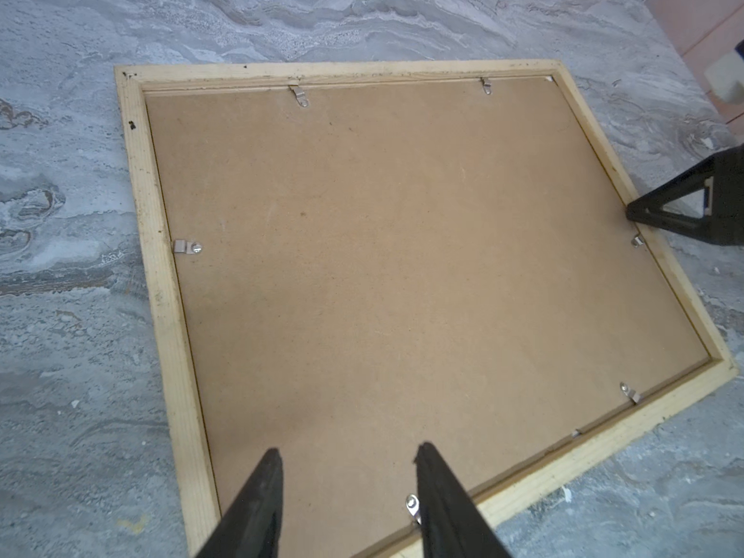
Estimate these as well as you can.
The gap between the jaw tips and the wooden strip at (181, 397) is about 0.123m.
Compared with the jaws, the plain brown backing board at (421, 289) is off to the right.
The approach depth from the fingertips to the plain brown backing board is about 0.147m.
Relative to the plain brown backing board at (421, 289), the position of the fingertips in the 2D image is lower.
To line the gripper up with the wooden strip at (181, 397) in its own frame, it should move 0.090m left and 0.045m down.
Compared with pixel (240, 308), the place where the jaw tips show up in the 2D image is lower.
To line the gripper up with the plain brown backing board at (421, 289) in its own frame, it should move 0.055m right and 0.025m down.
